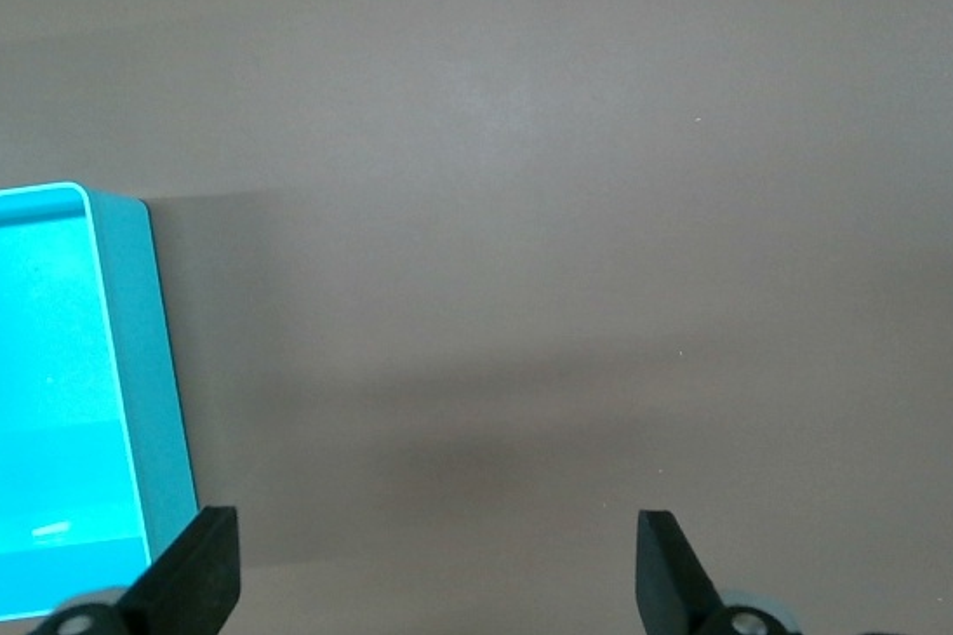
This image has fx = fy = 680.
To be level with the turquoise bin located at x=139, y=347, the gripper must still advance 362 millimetres.
Measured left/right from the fingertips, the turquoise bin located at x=139, y=347 sits 261 millimetres left.
